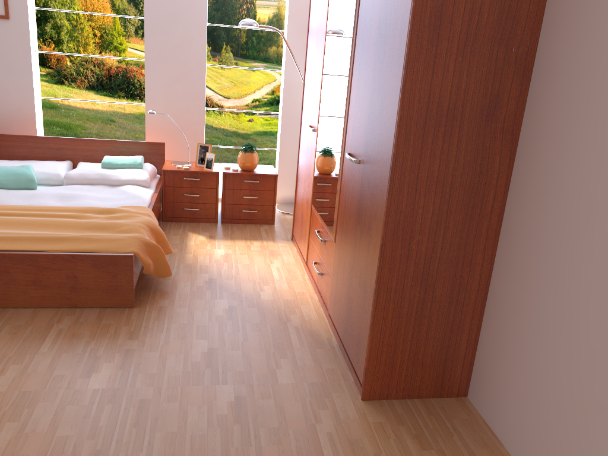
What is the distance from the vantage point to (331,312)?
8.92 ft

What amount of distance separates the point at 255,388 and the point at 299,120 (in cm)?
312

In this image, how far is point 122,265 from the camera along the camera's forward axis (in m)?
2.69

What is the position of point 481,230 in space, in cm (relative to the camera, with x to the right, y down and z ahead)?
(67, 1, 200)

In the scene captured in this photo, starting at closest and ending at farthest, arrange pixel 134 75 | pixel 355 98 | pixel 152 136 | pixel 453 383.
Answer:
pixel 453 383 → pixel 355 98 → pixel 152 136 → pixel 134 75

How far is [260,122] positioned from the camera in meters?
6.67

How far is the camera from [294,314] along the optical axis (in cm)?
284

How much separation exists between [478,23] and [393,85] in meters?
0.34

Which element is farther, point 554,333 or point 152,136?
point 152,136

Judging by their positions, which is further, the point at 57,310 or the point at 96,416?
the point at 57,310

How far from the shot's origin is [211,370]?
7.45 feet

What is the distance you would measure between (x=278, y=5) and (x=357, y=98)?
4.46 meters

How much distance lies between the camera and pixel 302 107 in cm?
373

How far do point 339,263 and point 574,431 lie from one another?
4.13ft

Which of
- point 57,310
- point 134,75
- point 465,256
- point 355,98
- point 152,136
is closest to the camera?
point 465,256

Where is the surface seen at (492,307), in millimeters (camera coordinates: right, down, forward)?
(737, 310, 2057)

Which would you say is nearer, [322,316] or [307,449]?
[307,449]

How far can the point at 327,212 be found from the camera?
2848 mm

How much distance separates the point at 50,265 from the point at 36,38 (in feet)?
8.88

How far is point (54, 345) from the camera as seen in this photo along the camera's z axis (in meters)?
2.36

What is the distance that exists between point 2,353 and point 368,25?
210cm

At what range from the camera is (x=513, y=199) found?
1.93 metres

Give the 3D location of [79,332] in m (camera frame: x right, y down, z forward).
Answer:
(-1.06, 0.49, 2.49)
